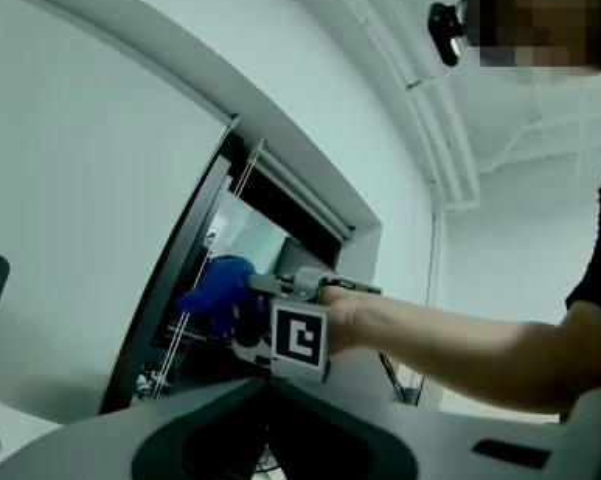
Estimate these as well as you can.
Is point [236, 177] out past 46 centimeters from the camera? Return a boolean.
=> True
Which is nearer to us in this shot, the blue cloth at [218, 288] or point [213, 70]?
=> The blue cloth at [218, 288]
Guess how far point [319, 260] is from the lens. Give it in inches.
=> 17.0 inches
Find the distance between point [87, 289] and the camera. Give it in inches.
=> 16.8 inches
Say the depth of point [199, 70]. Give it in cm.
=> 67.0 centimeters
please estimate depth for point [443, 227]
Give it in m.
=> 2.158 meters
